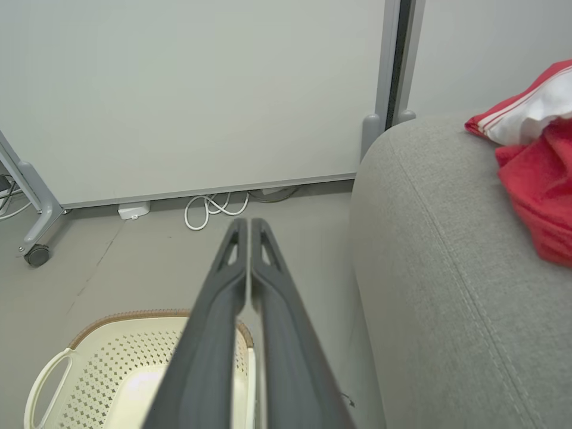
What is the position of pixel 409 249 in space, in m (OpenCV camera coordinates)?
(0.122, 0.035, 0.305)

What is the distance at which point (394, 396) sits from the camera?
0.310 metres

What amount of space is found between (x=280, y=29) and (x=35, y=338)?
0.858m

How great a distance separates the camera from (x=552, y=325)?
0.646 feet

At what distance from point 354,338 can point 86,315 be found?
0.590 m

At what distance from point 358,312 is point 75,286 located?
68.8 cm

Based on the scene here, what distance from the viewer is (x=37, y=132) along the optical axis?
0.682 m

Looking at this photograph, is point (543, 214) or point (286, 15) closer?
point (543, 214)

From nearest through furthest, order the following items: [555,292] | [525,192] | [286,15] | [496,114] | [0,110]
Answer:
[555,292]
[525,192]
[496,114]
[286,15]
[0,110]

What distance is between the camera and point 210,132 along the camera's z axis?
71.7 centimetres

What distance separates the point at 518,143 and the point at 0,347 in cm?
97.3

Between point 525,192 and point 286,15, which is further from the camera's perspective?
point 286,15

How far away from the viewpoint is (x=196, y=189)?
0.830 metres

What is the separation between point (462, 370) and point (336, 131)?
0.612m

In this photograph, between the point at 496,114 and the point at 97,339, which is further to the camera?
the point at 97,339

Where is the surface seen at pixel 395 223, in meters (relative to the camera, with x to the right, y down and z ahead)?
(0.121, 0.010, 0.341)

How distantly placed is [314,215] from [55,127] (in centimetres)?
72.6

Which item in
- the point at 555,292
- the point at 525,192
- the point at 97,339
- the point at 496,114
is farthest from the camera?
the point at 97,339

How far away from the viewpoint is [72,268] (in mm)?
734

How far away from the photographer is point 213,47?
59.2cm

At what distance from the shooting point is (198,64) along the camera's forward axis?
2.003ft

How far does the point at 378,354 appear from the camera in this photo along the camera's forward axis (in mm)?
374

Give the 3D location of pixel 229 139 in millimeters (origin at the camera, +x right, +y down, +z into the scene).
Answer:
(-146, -193, 731)
